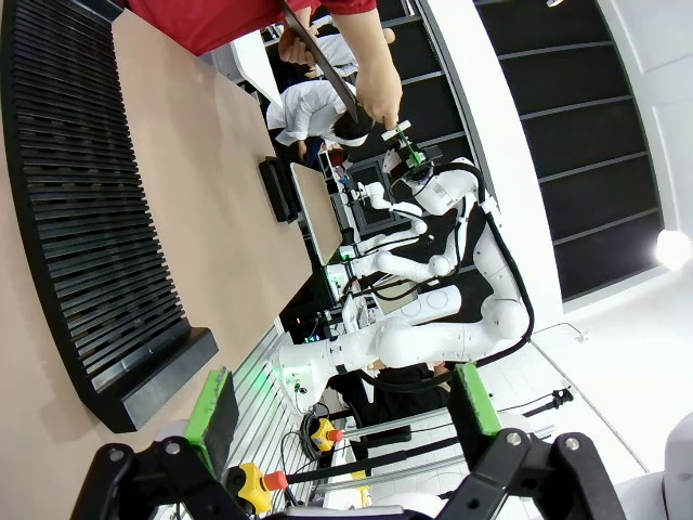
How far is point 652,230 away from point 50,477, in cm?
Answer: 675.1
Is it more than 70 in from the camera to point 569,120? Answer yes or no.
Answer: yes
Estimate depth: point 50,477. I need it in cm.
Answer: 19.0
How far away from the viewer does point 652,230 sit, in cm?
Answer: 473.8
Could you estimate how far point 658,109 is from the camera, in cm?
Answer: 385.2
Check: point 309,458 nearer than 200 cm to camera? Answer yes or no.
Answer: yes
